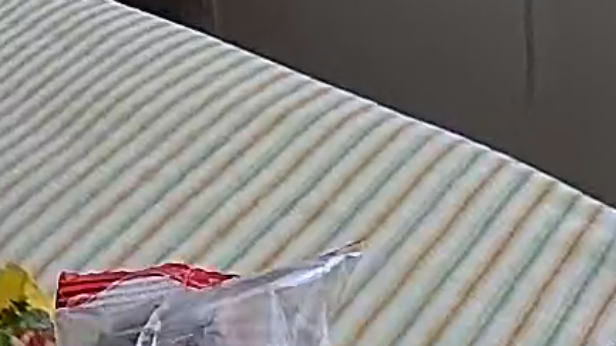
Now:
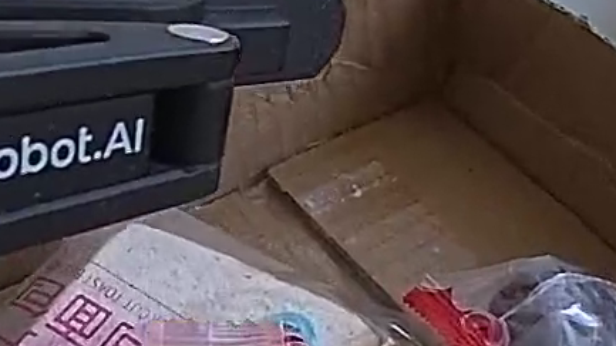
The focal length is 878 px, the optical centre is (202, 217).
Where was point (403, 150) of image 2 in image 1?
out of view
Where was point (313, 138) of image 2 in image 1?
out of view
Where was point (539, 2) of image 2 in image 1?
out of view
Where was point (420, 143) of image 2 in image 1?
out of view
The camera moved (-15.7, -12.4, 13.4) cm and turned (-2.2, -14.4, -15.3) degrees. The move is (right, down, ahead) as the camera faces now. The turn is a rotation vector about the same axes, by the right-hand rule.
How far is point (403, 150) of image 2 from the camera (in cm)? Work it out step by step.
Match in image 1: out of view, so can't triangulate
Depth ≈ 29.6 cm
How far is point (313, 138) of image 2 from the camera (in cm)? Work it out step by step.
Match in image 1: out of view, so can't triangulate
Depth ≈ 29.9 cm
